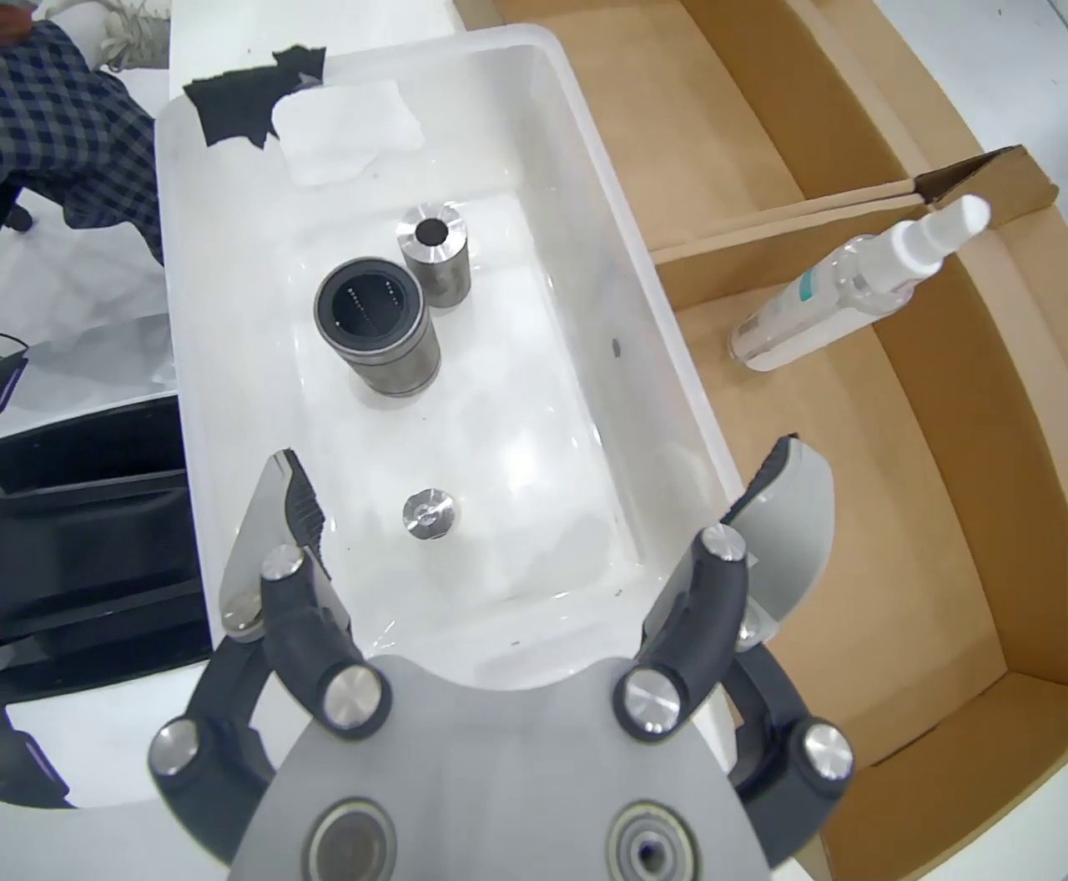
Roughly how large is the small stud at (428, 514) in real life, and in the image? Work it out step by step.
Real size ≈ 2.5 cm
Endpoints: (406, 526), (454, 502)
Size in pixels = sqrt((454 - 406)^2 + (526 - 502)^2) = 54 px
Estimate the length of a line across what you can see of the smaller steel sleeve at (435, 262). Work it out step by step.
Real size ≈ 5.9 cm
Endpoints: (428, 205), (441, 308)
Size in pixels = sqrt((441 - 428)^2 + (308 - 205)^2) = 104 px
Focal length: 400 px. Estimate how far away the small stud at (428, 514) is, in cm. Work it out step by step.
Depth = focal length * real size / size in pixels = 400 * 2.5 / 54 = 18.5 cm
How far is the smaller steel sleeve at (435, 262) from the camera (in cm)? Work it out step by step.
Depth = focal length * real size / size in pixels = 400 * 5.9 / 104 = 22.7 cm
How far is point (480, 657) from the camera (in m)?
0.22
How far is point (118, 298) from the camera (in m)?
0.84
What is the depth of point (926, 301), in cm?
23.4
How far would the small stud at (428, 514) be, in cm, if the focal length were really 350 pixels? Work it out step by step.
Depth = focal length * real size / size in pixels = 350 * 2.5 / 54 = 16.2 cm
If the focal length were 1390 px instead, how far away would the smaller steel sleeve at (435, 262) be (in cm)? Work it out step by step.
Depth = focal length * real size / size in pixels = 1390 * 5.9 / 104 = 78.9 cm
